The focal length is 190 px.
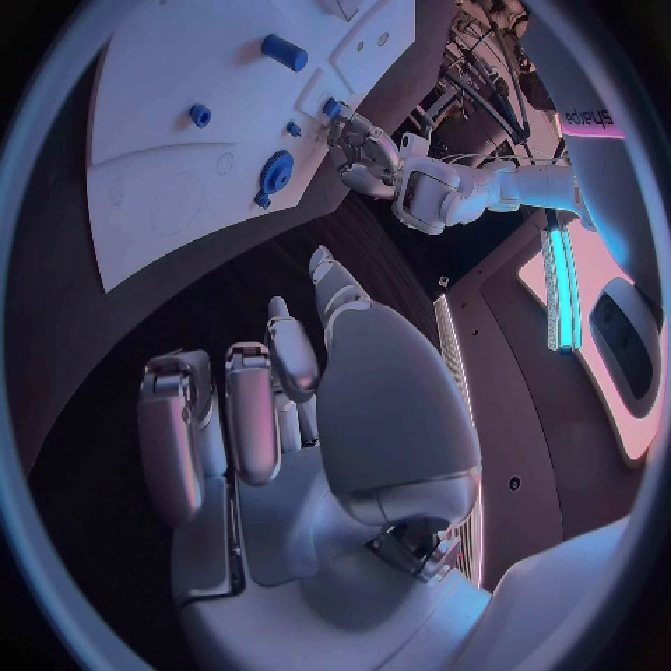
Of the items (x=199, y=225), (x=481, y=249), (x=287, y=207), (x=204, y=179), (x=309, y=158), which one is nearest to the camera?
(x=204, y=179)

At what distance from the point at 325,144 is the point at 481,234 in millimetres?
2953

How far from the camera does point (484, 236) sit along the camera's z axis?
6.728 ft

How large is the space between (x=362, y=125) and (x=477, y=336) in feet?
6.766

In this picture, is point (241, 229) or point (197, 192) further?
point (241, 229)

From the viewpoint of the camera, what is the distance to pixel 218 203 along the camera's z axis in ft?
0.626

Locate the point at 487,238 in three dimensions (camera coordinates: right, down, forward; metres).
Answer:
(2.287, -1.129, 2.039)

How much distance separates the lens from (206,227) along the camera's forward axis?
0.199 meters

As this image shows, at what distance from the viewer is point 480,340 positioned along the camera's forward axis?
5.097 ft

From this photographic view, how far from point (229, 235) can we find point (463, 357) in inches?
81.50

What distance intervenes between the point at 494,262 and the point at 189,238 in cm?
308.0

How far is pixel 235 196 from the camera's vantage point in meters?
0.210

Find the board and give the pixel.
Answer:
(168, 155)

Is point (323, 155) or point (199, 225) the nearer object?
point (199, 225)

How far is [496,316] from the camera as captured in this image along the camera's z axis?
59.59 inches

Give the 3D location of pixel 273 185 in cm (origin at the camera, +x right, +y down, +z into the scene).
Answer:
(-8.4, -17.7, 23.7)

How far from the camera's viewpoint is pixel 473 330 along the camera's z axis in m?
1.703

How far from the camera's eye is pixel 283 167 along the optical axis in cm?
22.5
